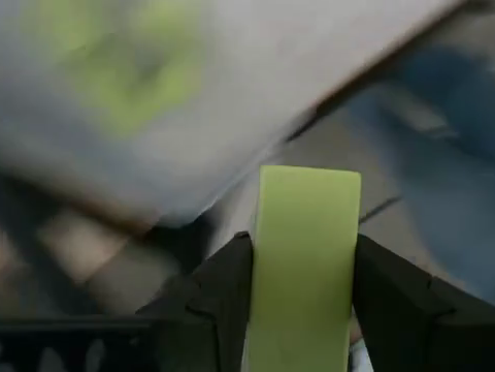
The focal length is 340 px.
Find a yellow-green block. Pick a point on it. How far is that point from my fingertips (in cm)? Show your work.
Where the fingertips would meet: pixel (301, 247), depth ~ 11.0 cm
Yellow-green block: pixel (306, 221), depth ~ 9.2 cm
Ahead = object depth - fingertip depth = 9.2 - 11.0 = -1.8 cm
Right of the fingertips ~ 0.0 cm
Down from the fingertips ~ -1.0 cm
Distance = sqrt(ahead**2 + right**2 + down**2) = sqrt((-1.8)**2 + 0.0**2 + (-1.0)**2) = 2.1 cm
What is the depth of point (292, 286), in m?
0.090
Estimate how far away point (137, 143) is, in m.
0.250
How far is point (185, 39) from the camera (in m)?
0.234
